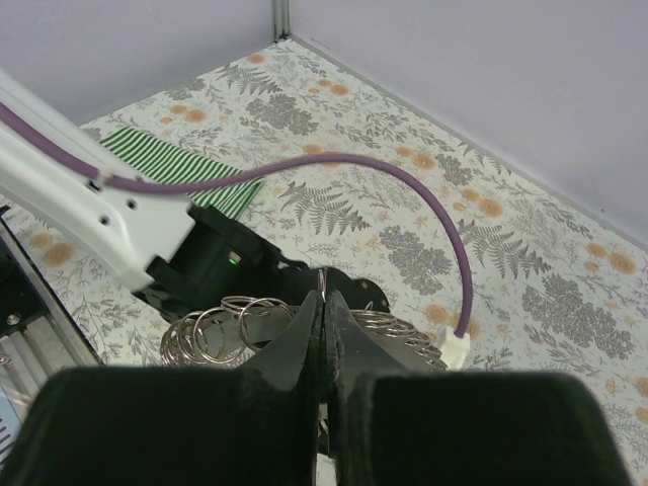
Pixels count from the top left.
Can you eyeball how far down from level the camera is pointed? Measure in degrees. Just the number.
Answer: 53
